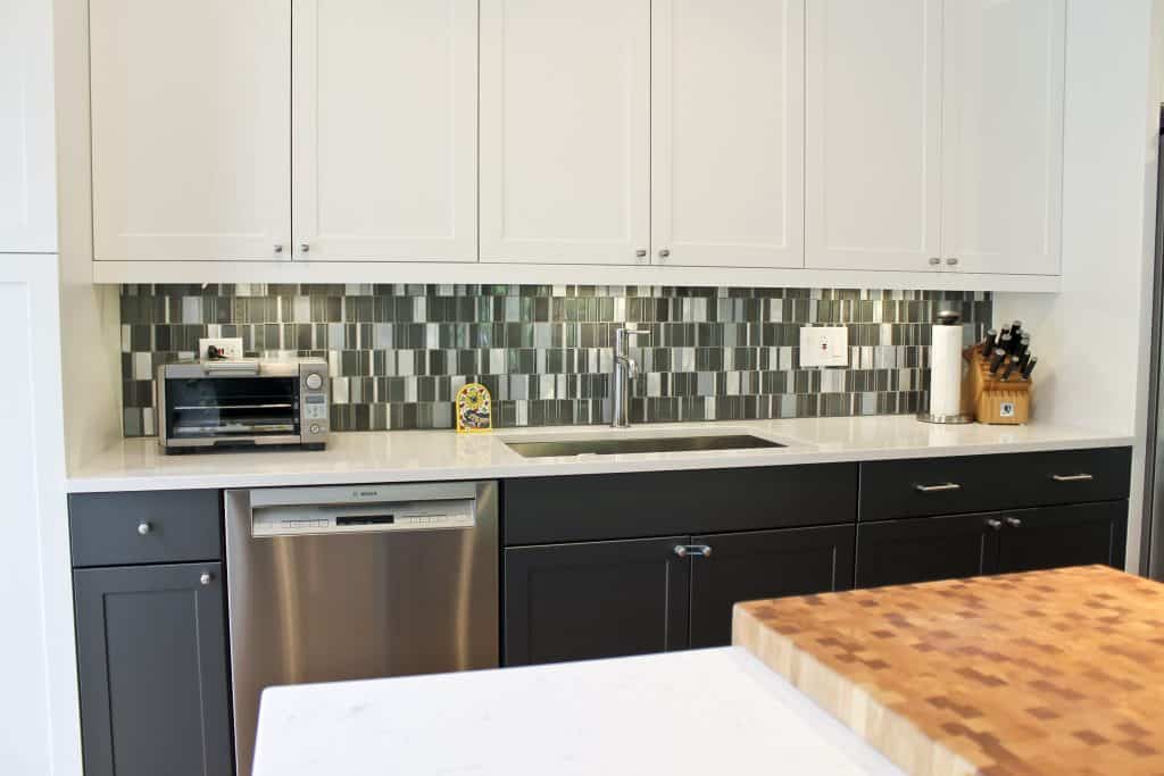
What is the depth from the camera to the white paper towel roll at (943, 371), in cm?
307.2
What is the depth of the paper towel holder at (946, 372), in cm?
307.4
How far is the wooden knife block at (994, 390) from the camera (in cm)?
306.1
